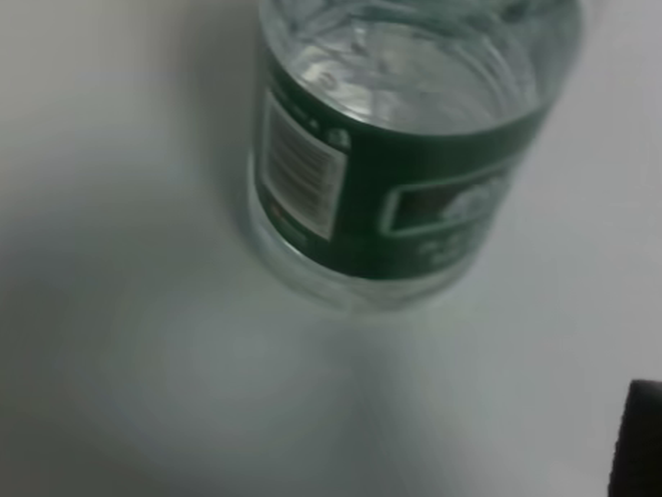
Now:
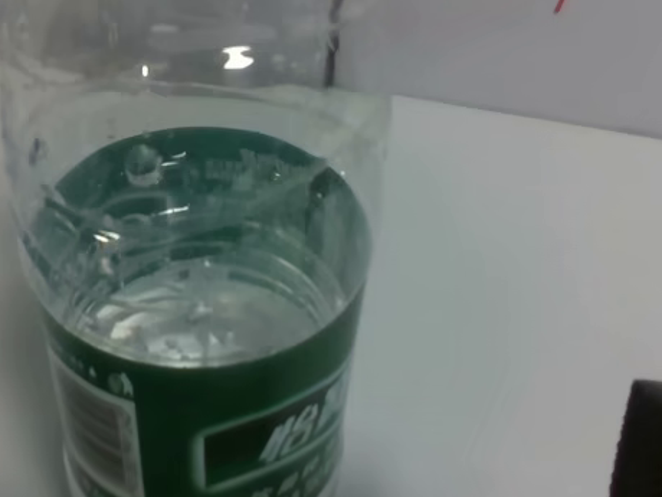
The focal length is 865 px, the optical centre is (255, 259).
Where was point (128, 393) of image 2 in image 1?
[344, 147]
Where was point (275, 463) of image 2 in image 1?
[451, 221]
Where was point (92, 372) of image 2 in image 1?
[314, 123]
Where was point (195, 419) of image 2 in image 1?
[397, 176]
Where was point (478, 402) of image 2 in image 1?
[626, 184]
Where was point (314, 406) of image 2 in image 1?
[495, 179]
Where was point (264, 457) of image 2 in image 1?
[444, 215]
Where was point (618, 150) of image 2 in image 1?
out of view
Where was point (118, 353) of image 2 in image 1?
[344, 112]
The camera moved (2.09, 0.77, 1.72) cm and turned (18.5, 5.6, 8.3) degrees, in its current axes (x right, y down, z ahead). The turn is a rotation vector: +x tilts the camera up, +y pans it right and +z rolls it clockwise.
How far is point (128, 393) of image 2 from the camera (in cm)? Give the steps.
In image 1: (344, 147)
Lens distortion: small
With the camera's turn undone = (344, 147) rotated by (-18.5, -5.6, -8.3) degrees = (262, 423)
Shift in x = 262 - 128 = 134 px
Pixels from centre = 262 - 255 = 7 px
Depth = (focal length * move right - pixels from centre * move ahead) / shift = (865 * 2.09 - 7 * 1.72) / 134 = (1807.85 - 12.04) / 134 = 1795.81 / 134 = 13.4 cm
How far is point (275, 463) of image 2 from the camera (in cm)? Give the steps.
In image 1: (451, 221)
Lens distortion: small
With the camera's turn undone = (451, 221) rotated by (-18.5, -5.6, -8.3) degrees = (381, 481)
Shift in x = 381 - 275 = 106 px
Pixels from centre = 381 - 255 = 126 px
Depth = (focal length * move right - pixels from centre * move ahead) / shift = (865 * 2.09 - 126 * 1.72) / 106 = (1807.85 - 216.72) / 106 = 1591.13 / 106 = 15.0 cm
